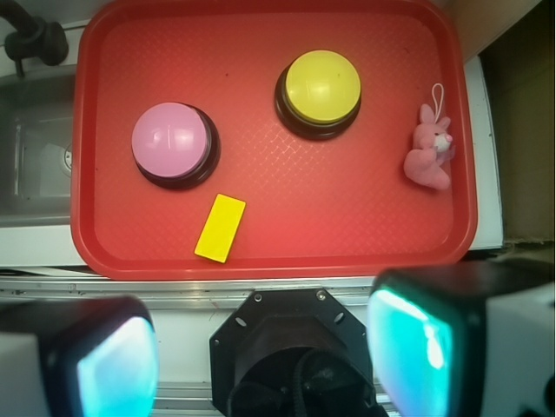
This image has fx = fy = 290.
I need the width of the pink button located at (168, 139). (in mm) 72
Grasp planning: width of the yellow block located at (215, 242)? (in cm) 3.0
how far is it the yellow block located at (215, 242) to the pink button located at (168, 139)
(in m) 0.108
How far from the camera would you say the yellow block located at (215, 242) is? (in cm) 28.4
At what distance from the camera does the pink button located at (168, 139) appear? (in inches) 10.5
